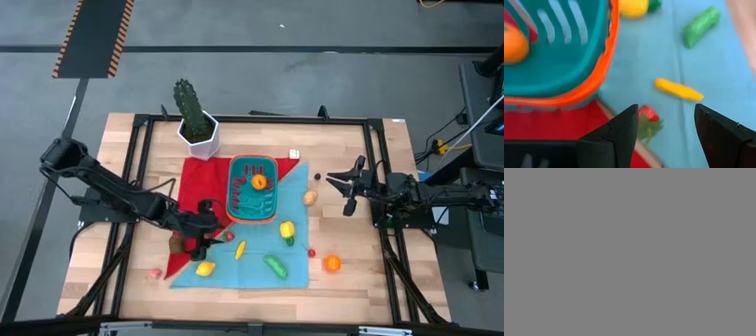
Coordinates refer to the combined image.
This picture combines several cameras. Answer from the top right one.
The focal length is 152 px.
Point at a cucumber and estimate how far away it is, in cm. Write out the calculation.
Position in the image: (700, 26)
Opposite edges: (683, 42), (719, 8)
Size in pixels = √((719 − 683)² + (42 − 8)²) = 50 px
Real size ≈ 8.5 cm
Depth = focal length × real size / size in pixels = 152 × 8.5 / 50 = 25.8 cm
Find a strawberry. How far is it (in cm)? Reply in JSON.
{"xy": [647, 117], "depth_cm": 16.8}
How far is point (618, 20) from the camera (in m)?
0.15
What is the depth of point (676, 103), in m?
0.20
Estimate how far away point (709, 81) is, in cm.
22.0
